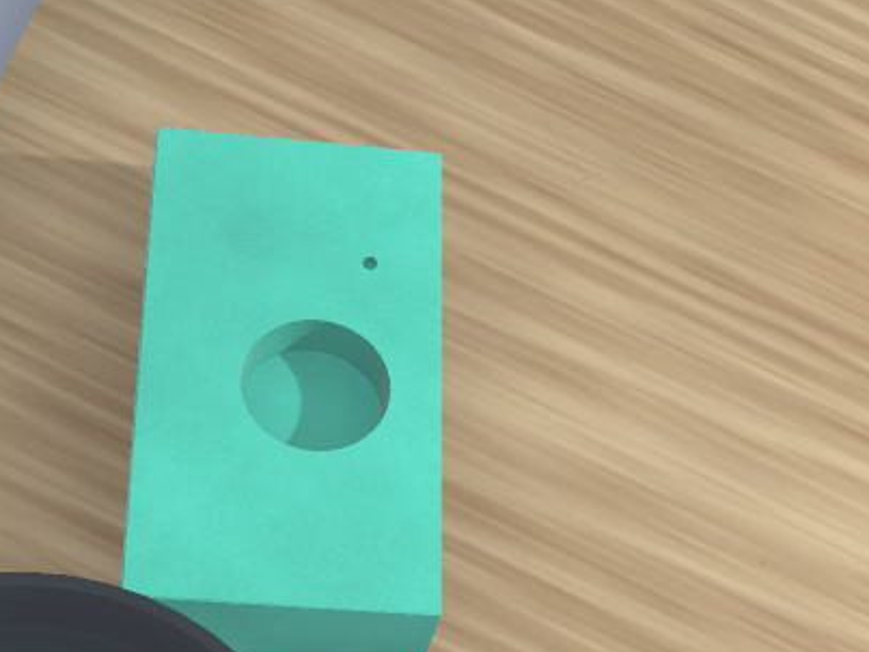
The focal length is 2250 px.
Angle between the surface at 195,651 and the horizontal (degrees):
82°
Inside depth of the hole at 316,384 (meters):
0.016 meters
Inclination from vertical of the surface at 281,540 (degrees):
90°
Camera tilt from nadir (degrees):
32°
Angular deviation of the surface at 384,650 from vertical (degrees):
0°
